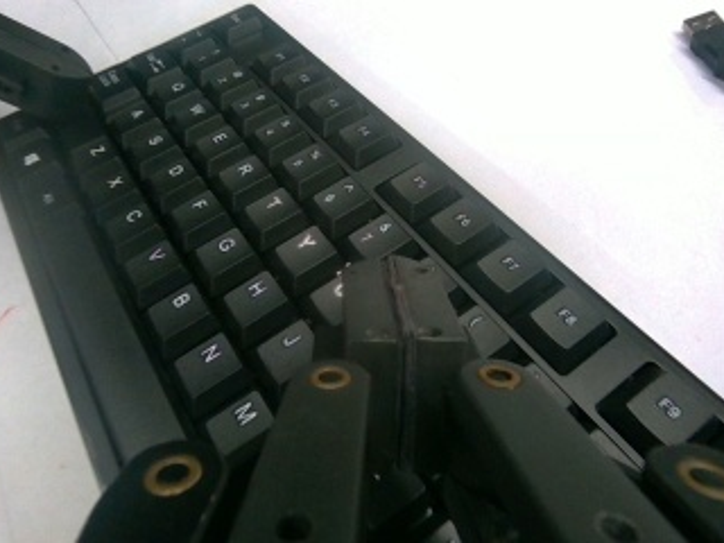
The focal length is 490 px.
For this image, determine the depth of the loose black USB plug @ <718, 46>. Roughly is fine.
Approximately 21 centimetres.
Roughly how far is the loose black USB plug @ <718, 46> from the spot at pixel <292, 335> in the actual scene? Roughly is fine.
Approximately 21 centimetres.
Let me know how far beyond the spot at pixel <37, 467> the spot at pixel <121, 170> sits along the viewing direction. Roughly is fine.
Approximately 3 centimetres.
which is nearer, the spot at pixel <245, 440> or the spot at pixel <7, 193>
The spot at pixel <245, 440>.
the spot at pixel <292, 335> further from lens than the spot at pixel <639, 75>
No.
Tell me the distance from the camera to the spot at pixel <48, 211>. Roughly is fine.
Approximately 16 centimetres.
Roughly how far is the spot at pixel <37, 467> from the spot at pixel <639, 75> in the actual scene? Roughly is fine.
Approximately 26 centimetres.
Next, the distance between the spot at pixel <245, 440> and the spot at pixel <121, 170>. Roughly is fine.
Approximately 11 centimetres.
